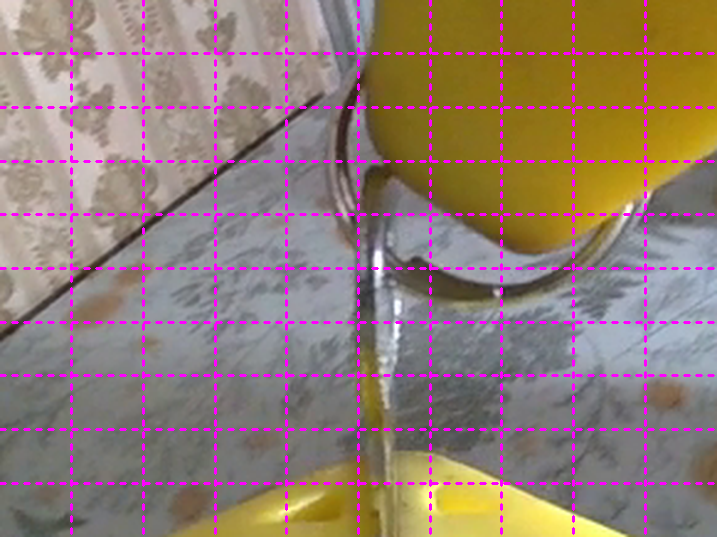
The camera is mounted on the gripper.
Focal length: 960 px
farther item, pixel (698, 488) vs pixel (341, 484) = pixel (698, 488)
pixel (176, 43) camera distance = 73 centimeters
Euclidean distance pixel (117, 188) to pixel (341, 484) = 65 centimeters
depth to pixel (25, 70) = 63 centimeters
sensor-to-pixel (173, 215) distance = 72 centimeters
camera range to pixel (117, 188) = 71 centimeters
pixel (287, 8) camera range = 83 centimeters
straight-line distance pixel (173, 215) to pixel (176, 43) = 13 centimeters
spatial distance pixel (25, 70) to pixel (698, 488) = 48 centimeters
